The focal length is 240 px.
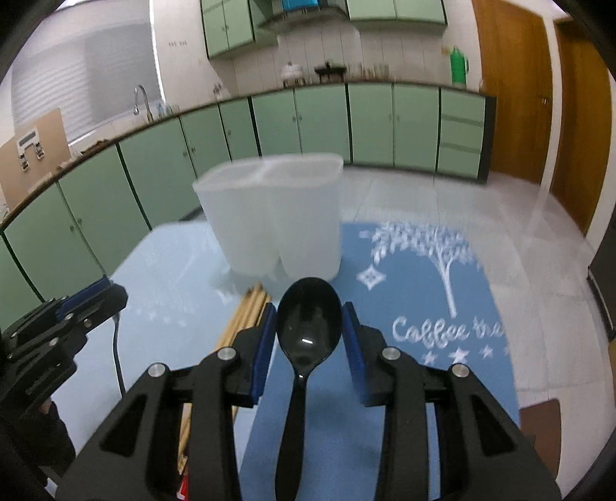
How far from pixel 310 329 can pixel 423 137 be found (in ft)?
6.313

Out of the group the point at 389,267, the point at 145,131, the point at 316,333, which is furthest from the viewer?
the point at 145,131

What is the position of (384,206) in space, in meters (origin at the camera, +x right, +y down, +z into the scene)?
(0.465, -0.277, 1.383)

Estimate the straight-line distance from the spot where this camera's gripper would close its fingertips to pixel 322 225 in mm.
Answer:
105

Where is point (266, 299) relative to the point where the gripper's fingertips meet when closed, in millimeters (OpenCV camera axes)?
(-47, 15, 119)

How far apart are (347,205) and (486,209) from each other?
99.2 cm

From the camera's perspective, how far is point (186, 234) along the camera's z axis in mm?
387

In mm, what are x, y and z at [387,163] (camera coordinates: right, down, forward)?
(662, -744, 1812)

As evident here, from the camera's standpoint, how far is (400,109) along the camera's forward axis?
4.817 feet

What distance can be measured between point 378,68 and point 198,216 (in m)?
1.832

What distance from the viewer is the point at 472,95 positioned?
112.7cm

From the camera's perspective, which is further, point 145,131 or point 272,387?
point 145,131

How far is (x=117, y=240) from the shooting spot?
3.514 feet

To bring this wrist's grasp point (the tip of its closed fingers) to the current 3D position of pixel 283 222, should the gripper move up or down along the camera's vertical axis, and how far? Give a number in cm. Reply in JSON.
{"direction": "up", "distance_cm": 6.4}

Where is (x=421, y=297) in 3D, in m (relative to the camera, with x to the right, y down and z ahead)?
(0.119, 0.048, 0.225)

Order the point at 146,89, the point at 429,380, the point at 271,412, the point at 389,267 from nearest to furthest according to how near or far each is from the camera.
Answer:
1. the point at 429,380
2. the point at 271,412
3. the point at 389,267
4. the point at 146,89

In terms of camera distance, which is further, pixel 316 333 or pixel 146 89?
pixel 146 89

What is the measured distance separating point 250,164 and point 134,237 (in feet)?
4.545

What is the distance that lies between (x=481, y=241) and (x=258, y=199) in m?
1.282

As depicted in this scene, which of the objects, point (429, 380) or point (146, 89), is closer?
point (429, 380)

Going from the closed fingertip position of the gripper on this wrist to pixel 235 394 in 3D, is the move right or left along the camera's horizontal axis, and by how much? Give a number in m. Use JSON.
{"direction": "left", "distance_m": 0.024}

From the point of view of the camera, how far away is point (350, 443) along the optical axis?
0.129 meters

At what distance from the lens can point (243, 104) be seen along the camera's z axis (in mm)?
1825

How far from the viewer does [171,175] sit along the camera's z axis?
1.328 m

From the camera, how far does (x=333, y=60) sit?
178.2cm

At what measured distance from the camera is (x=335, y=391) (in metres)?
0.166

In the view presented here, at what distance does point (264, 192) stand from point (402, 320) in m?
0.175
